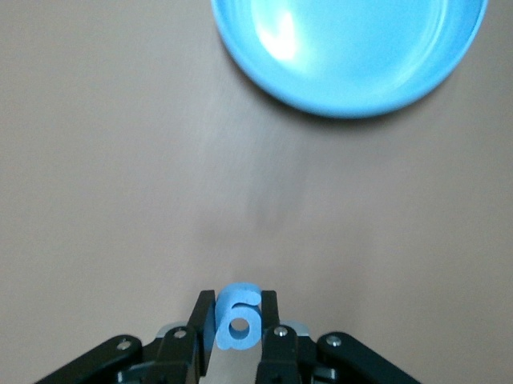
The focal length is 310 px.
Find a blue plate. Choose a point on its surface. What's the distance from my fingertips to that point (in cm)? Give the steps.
Where the fingertips would meet: pixel (237, 305), depth: about 16.4 cm
Blue plate: pixel (332, 58), depth: about 23.8 cm
Ahead = object depth - fingertip depth = 23.8 - 16.4 = 7.4 cm
Right of the fingertips: about 6.8 cm
Down from the fingertips: about -16.4 cm
Straight-line distance = sqrt(ahead^2 + right^2 + down^2) = sqrt(7.4^2 + 6.8^2 + (-16.4)^2) = 19.2 cm
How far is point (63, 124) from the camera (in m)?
0.25
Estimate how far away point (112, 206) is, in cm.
24.4
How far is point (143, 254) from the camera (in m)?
0.24
